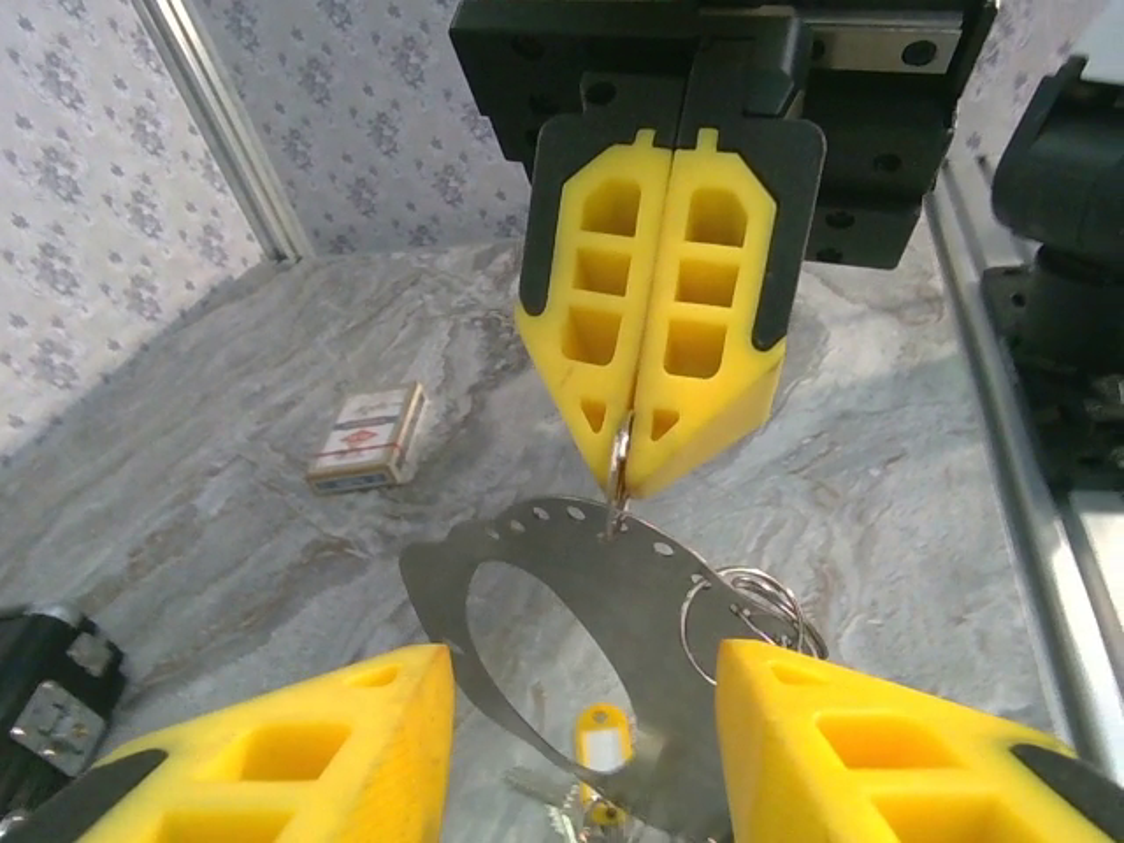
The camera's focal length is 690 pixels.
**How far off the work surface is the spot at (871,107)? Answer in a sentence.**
Its height is 22 centimetres.

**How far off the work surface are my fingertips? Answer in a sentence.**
The drop is 19 centimetres.

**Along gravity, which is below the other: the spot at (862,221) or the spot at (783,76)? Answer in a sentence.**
The spot at (862,221) is lower.

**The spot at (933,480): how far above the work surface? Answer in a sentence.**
Its height is 0 centimetres.

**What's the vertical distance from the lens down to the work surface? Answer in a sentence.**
The camera is at 27 centimetres.

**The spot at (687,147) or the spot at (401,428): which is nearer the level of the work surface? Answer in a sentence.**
It's the spot at (401,428).

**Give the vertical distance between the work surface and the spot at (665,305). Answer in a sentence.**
Its height is 21 centimetres.

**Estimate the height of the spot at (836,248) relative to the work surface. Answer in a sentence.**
It's 19 centimetres up.

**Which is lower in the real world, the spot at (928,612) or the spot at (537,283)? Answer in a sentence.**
It's the spot at (928,612).

